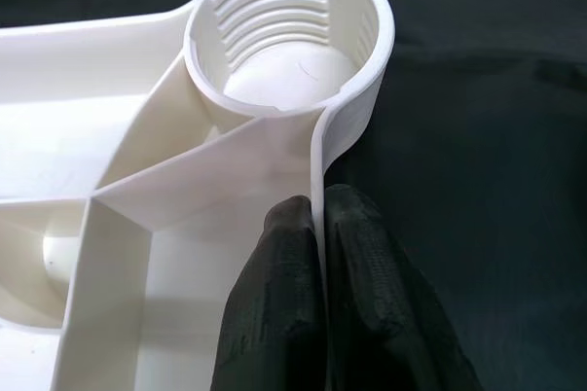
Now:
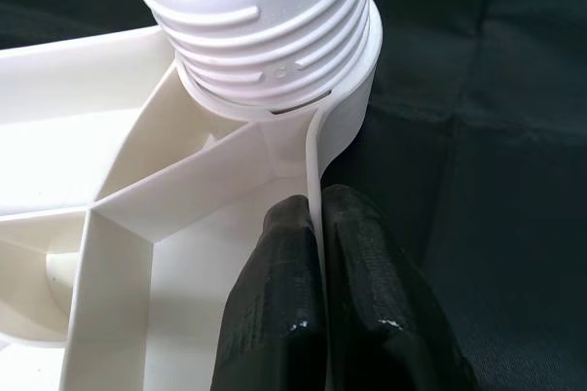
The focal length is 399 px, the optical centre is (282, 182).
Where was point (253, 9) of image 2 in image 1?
moved
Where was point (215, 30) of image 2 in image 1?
moved
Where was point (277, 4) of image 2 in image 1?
moved
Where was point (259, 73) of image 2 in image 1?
moved
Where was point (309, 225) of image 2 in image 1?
on the gripper
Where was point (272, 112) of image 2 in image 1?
moved
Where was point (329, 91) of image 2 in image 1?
moved
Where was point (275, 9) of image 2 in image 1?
moved
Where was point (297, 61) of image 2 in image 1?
moved
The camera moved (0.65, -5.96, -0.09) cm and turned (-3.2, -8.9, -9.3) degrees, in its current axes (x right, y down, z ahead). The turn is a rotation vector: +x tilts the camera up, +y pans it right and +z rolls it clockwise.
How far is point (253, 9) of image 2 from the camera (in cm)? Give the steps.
Same point in image 1: it moved, so can't triangulate
Estimated depth ≈ 8.8 cm
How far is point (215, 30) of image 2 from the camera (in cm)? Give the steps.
Same point in image 1: it moved, so can't triangulate
Estimated depth ≈ 9.1 cm
